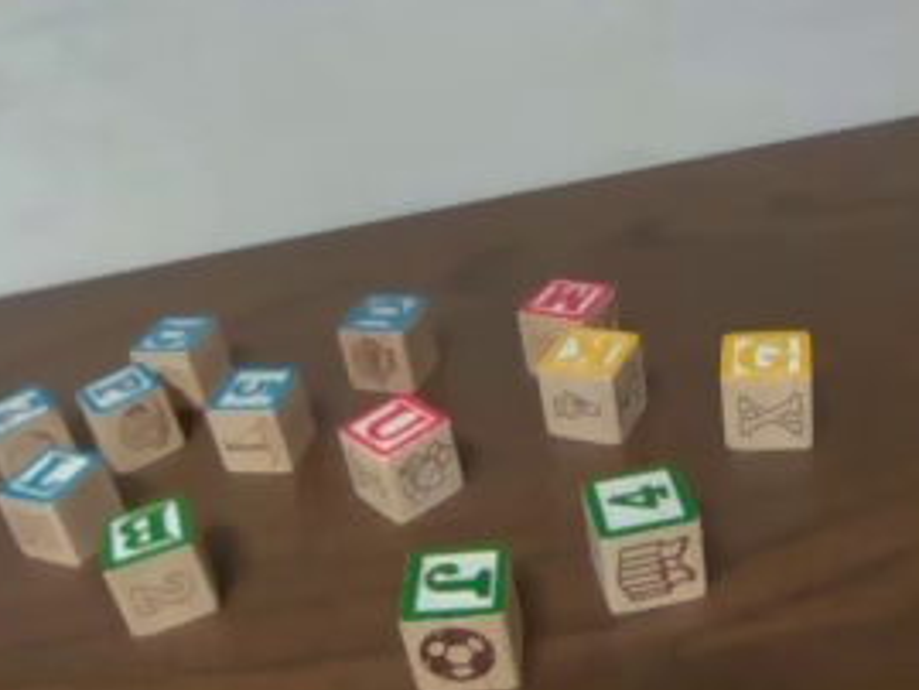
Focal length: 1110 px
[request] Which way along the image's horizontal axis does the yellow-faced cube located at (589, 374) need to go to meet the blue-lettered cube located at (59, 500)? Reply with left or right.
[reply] left
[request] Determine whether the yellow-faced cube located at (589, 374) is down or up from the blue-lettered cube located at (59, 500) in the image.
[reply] up
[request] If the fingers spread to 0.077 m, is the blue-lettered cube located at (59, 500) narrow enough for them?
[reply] yep
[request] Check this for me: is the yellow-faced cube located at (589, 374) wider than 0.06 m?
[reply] nope
